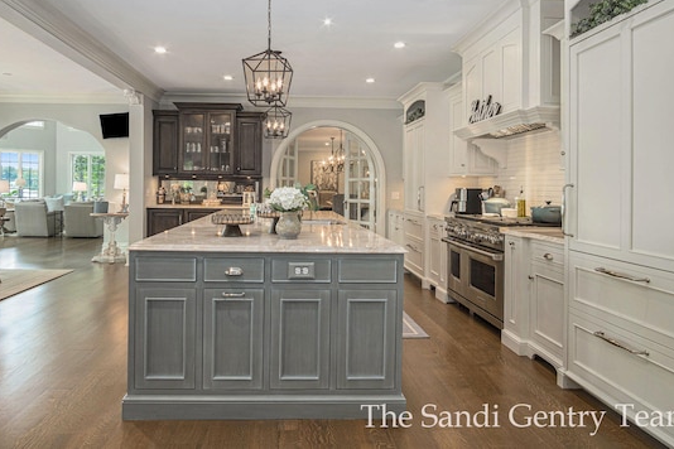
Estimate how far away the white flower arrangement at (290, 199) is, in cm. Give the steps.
Edge pixels: (268, 201), (307, 199)
Real size: about 25.5 cm
Apparent size = sqrt((307 - 268)^2 + (201 - 199)^2) = 39 px
Focal length: about 460 px
Depth = focal length * real size / apparent size = 460 * 25.5 / 39 = 300.8 cm
